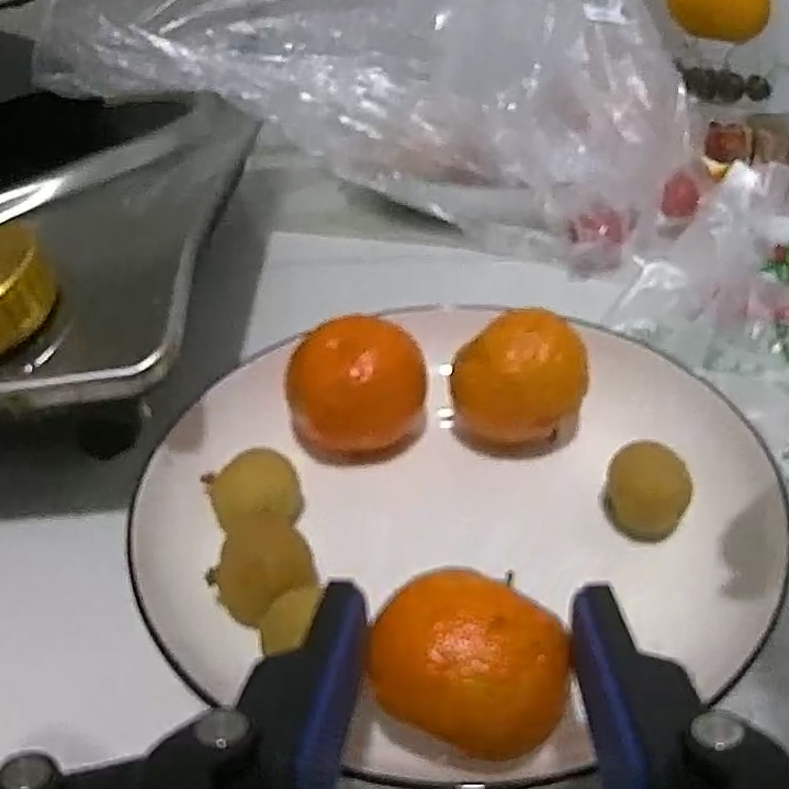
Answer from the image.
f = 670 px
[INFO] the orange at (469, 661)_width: 3.9 centimetres
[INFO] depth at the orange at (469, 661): 11.0 centimetres
